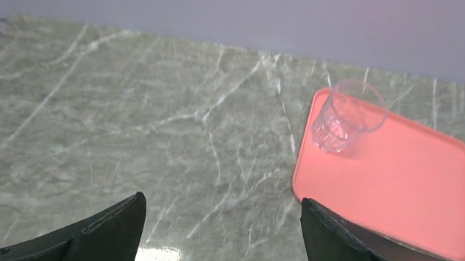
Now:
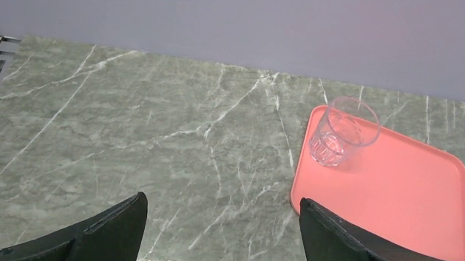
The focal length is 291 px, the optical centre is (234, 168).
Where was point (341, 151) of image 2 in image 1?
[344, 136]
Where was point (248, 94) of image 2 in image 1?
[248, 76]
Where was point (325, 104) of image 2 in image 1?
[329, 87]
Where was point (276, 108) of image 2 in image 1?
[278, 91]
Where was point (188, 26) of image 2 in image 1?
[184, 3]
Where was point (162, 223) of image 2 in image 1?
[159, 212]
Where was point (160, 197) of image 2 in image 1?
[157, 184]
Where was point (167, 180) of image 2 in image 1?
[164, 166]
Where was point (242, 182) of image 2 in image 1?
[241, 169]
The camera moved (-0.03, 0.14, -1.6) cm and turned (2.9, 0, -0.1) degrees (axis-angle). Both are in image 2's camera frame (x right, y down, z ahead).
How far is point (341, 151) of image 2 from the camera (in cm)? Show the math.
Same point in image 1: (344, 136)
Lens distortion: small
With the camera's turn undone = (344, 136) rotated by (-2.9, 0, 0.1) degrees = (344, 151)
Shift in x = 344 - 341 = 3 px, too small to triangulate
Depth ~ 44.4 cm
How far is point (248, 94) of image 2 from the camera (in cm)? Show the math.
Same point in image 1: (248, 76)
Lens distortion: small
With the camera's turn undone = (248, 76) rotated by (-2.9, 0, 0.1) degrees = (248, 92)
Shift in y = 92 - 94 = -2 px, too small to triangulate
Depth ~ 51.8 cm
